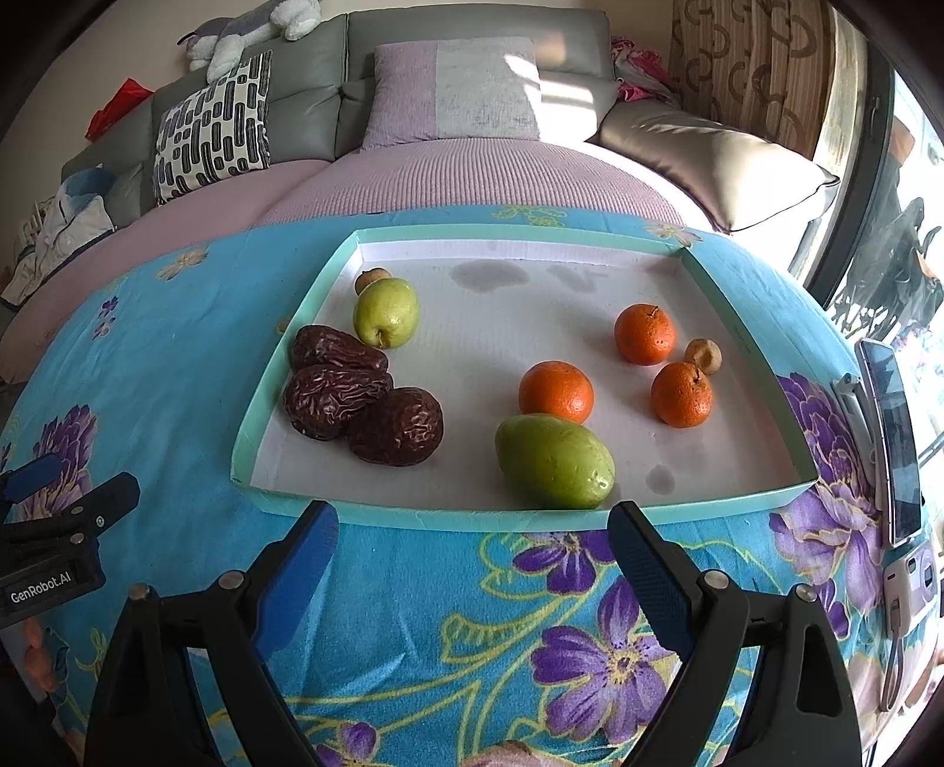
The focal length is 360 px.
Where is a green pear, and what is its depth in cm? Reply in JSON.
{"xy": [388, 304], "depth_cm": 19.1}
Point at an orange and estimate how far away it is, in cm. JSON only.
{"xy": [559, 390], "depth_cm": 16.0}
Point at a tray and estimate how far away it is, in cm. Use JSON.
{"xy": [509, 299], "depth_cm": 24.7}
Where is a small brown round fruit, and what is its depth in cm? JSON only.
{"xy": [702, 353], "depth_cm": 19.0}
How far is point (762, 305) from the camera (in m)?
0.26
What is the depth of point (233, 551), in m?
0.14
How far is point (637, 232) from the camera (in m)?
0.33
